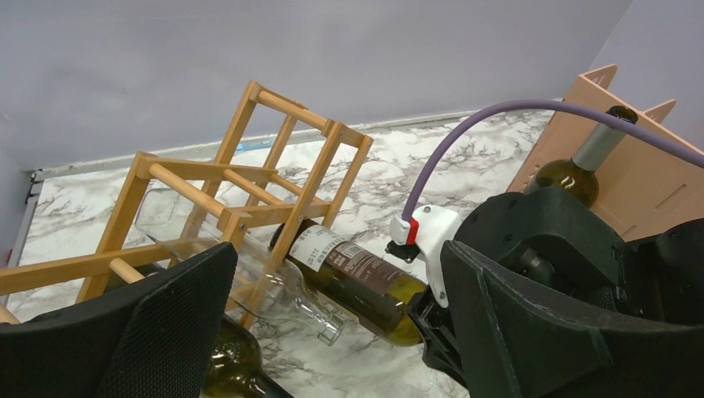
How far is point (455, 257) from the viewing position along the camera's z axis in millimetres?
133

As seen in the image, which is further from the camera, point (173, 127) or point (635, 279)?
point (173, 127)

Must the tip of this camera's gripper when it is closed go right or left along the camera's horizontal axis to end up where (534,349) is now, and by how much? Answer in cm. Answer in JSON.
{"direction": "right", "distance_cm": 4.6}

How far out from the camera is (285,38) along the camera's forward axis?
22.98 inches

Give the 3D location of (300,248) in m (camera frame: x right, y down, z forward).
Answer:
(-0.061, 0.051, 0.405)

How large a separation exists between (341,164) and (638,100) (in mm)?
664

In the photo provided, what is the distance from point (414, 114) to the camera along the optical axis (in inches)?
31.56

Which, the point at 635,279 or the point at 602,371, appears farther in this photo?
the point at 635,279

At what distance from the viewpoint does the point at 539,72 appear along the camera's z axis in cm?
81.8

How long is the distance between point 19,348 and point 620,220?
1.784ft

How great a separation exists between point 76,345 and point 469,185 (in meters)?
0.674

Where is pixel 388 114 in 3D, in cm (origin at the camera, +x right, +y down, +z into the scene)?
(7.3, -19.2, 77.9)

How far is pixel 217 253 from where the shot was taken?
0.127m

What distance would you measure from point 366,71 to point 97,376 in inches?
26.60

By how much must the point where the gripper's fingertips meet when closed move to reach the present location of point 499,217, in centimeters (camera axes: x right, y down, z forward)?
(9.3, -1.0, 6.3)

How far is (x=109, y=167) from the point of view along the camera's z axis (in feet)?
2.077

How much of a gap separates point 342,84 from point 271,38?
0.160 meters

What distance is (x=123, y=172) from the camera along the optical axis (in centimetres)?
62.6

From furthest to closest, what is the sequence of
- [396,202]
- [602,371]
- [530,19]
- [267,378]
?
[530,19] → [396,202] → [267,378] → [602,371]

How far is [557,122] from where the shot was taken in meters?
0.474

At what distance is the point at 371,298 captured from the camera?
36.6 cm

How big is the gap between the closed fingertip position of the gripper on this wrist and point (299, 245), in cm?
26.6

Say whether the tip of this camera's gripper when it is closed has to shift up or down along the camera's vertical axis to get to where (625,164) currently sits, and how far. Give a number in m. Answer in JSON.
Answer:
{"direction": "up", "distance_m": 0.064}

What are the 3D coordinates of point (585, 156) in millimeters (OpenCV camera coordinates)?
(252, -51, 389)

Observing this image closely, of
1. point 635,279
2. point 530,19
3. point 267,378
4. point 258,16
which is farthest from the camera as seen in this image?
point 530,19

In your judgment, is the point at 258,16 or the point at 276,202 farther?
the point at 258,16

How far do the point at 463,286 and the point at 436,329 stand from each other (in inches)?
7.09
